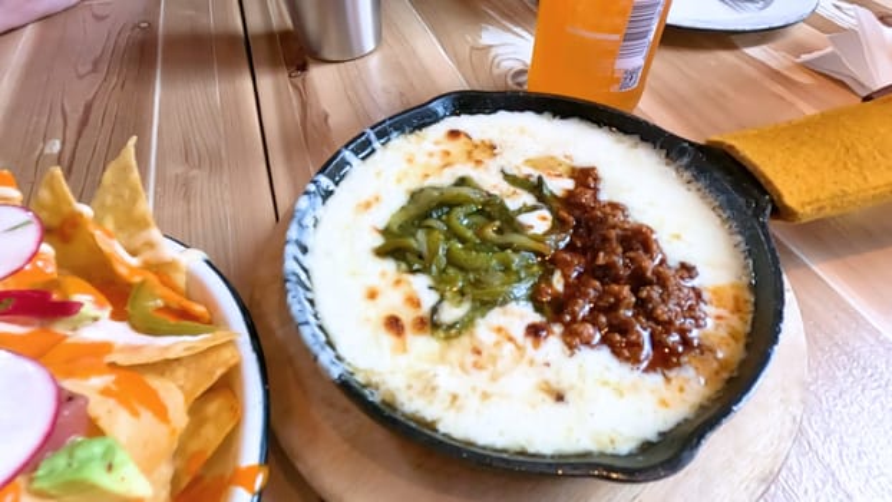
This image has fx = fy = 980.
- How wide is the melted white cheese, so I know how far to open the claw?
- 0.141 meters
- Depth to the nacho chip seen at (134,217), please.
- 0.313 meters
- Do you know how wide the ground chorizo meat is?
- 0.050 meters
